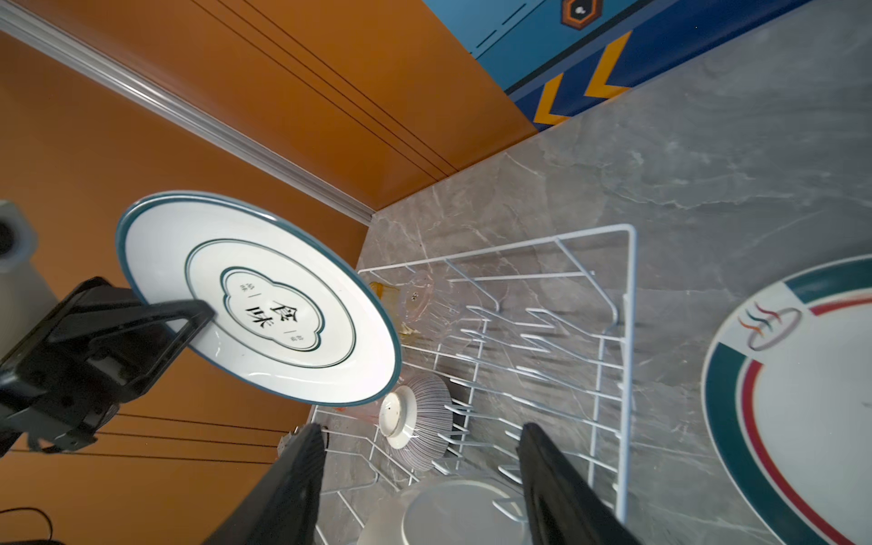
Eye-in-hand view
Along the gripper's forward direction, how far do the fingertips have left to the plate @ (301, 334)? Roughly 106 mm.
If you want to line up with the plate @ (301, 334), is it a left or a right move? Left.
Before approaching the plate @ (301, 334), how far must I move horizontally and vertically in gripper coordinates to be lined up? Left by 83 mm, then down by 47 mm.
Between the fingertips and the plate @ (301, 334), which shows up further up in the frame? The plate @ (301, 334).
